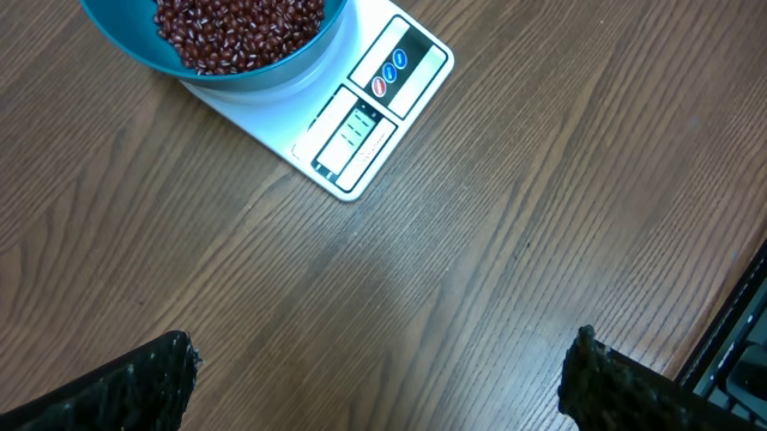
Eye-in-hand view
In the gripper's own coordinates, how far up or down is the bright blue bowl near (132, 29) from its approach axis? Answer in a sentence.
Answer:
The up/down offset of the bright blue bowl near (132, 29) from the tool axis, in the gripper's own frame, is 7.2 cm up.
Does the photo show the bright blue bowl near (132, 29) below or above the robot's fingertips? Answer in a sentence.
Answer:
In the photo, the bright blue bowl near (132, 29) is above the robot's fingertips.
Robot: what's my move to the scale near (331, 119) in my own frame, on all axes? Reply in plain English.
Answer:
To get to the scale: 4.2 cm left, 0.8 cm up and 23.2 cm forward.
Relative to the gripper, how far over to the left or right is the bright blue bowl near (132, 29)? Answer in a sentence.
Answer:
That's 16.1 cm left.
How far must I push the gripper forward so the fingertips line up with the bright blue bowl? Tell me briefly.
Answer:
20.1 cm.
